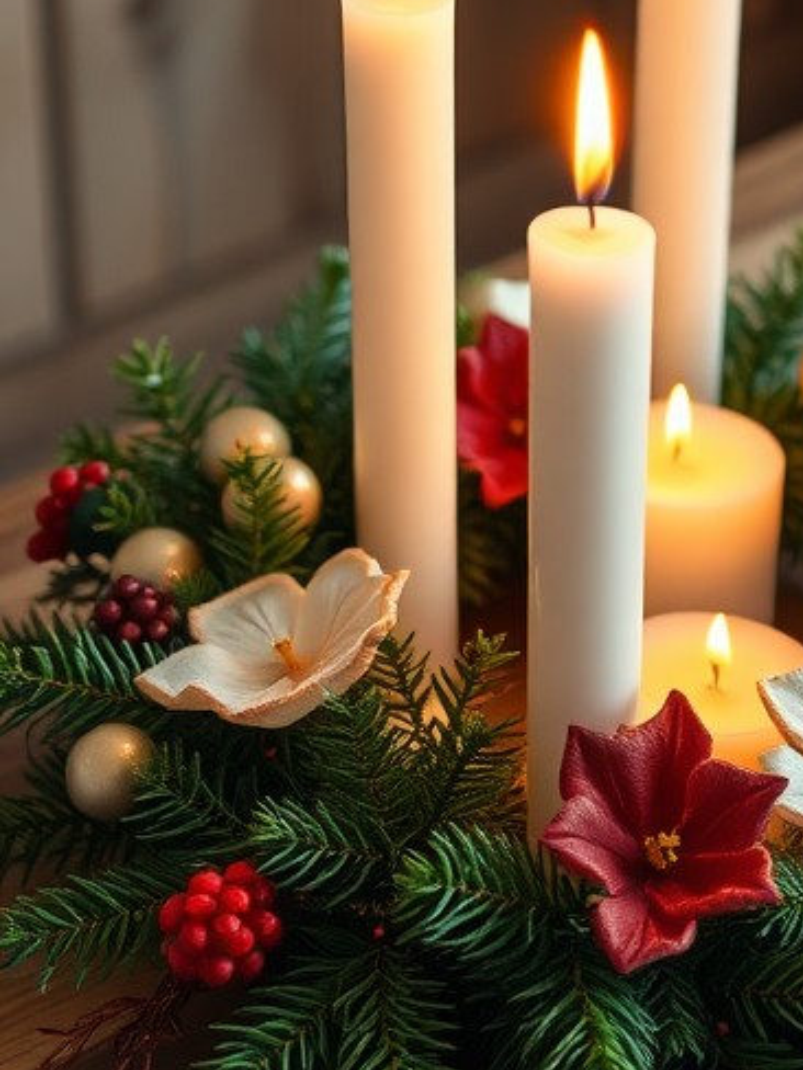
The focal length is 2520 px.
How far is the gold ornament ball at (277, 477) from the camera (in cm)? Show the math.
Endpoints: (221, 494), (323, 494)
True size ≈ 3.6 cm
Size in pixels = 323 - 221 = 102 px
Distance = focal length × true size / size in pixels = 2520 × 3.6 / 102 = 88.9 cm
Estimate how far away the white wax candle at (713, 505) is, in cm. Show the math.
Endpoints: (679, 386), (670, 614)
True size ≈ 8.1 cm
Size in pixels = √((679 - 670)² + (614 - 386)²) = 228 px
Distance = focal length × true size / size in pixels = 2520 × 8.1 / 228 = 89.5 cm
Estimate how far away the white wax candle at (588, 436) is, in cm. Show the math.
Endpoints: (593, 31), (588, 731)
True size ≈ 20.0 cm
Size in pixels = √((593 - 588)² + (731 - 31)²) = 700 px
Distance = focal length × true size / size in pixels = 2520 × 20.0 / 700 = 72.0 cm
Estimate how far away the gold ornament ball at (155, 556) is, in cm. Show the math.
Endpoints: (110, 562), (201, 562)
True size ≈ 3.1 cm
Size in pixels = 201 - 110 = 91 px
Distance = focal length × true size / size in pixels = 2520 × 3.1 / 91 = 85.8 cm
